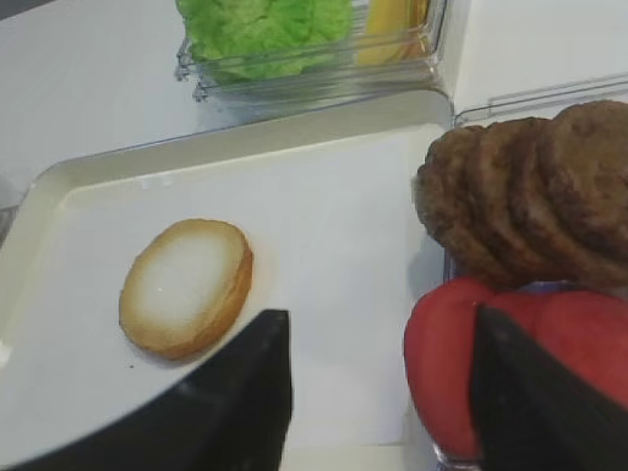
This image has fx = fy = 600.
Which direction, left or right, aligns the end effector with the lettuce leaf located at (246, 5)?
left
In gripper-forward terms, how far away is the lettuce leaf located at (246, 5) from the tips? I need it in millimetres. Digits only.
390
